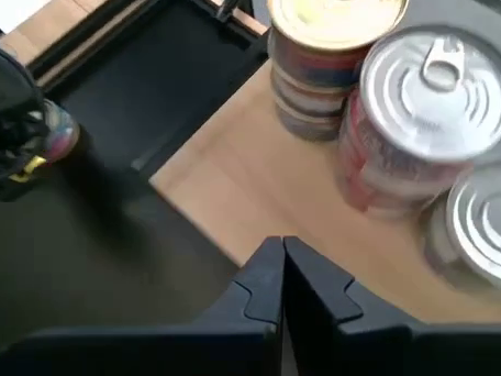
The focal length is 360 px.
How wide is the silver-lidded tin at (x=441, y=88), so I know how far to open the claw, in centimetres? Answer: Best guess: 8.0 cm.
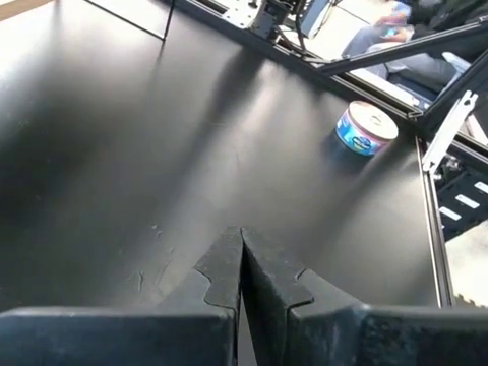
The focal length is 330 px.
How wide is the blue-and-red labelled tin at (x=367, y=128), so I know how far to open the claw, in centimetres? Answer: Best guess: 7.8 cm.
